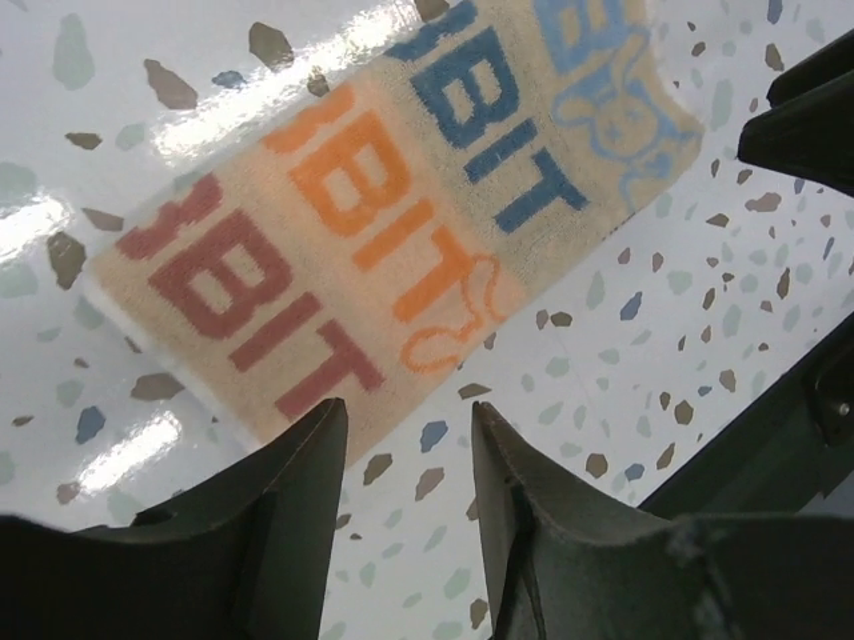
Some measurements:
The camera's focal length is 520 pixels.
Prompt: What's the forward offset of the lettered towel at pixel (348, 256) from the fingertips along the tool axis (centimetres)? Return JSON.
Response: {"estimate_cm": 9.0}

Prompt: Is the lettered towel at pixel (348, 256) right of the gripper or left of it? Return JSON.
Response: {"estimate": "left"}

